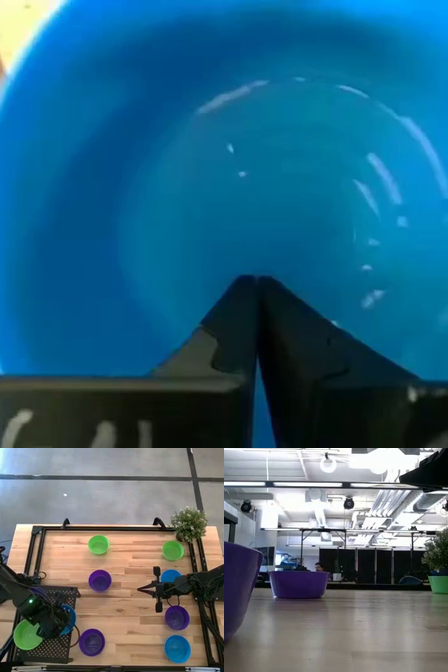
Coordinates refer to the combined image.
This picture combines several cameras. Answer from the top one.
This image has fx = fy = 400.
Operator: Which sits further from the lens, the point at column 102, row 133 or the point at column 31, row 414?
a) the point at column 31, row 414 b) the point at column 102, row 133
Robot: b) the point at column 102, row 133
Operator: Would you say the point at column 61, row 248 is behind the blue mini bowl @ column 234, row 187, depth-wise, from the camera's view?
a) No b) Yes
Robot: a) No
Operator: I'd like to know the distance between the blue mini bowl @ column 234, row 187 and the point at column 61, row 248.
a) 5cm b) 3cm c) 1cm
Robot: a) 5cm
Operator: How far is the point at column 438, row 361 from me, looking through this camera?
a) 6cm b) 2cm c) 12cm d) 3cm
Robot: c) 12cm
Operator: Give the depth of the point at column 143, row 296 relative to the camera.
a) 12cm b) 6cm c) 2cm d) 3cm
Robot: a) 12cm
